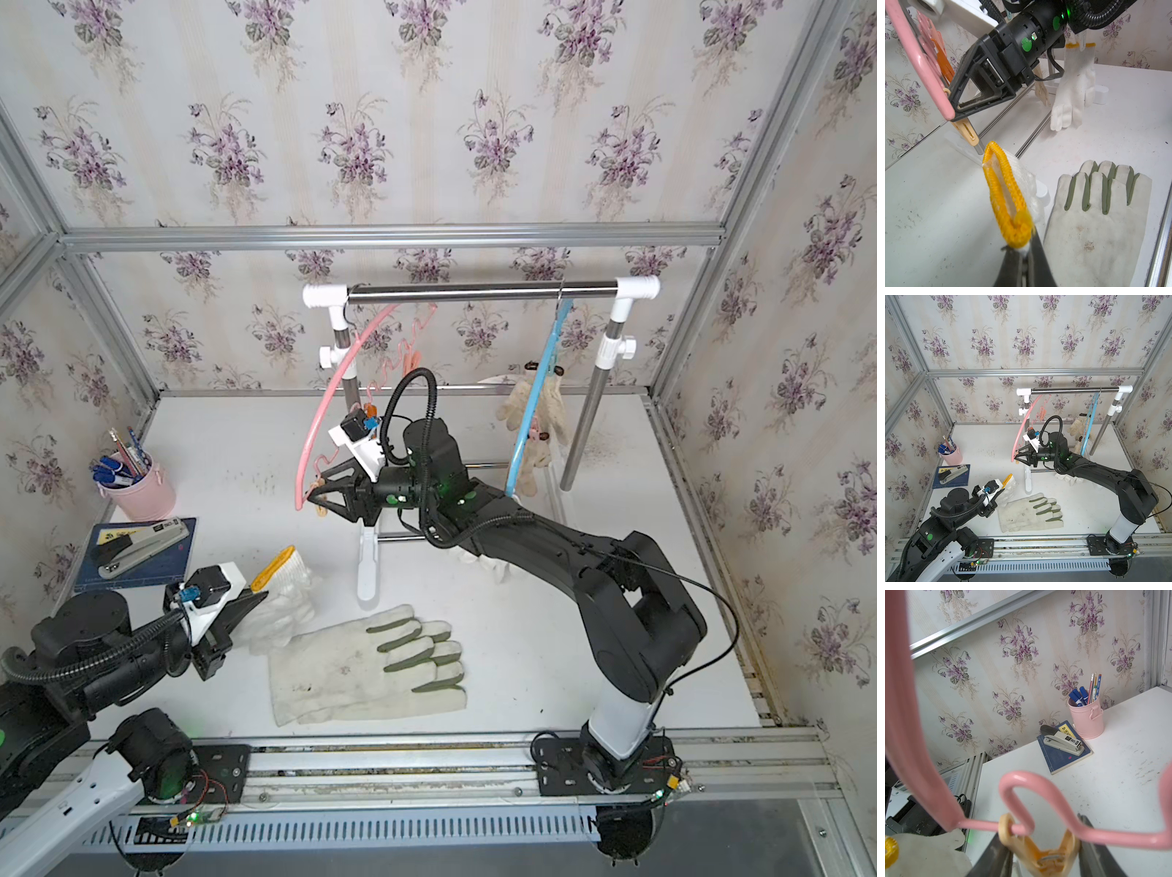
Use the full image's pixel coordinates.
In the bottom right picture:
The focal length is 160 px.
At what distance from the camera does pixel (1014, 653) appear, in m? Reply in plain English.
The distance from the camera to pixel (1014, 653) is 0.525 m.
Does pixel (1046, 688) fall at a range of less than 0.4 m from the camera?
no
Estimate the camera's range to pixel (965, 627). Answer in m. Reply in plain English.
Pixel (965, 627) is at a depth of 0.456 m.
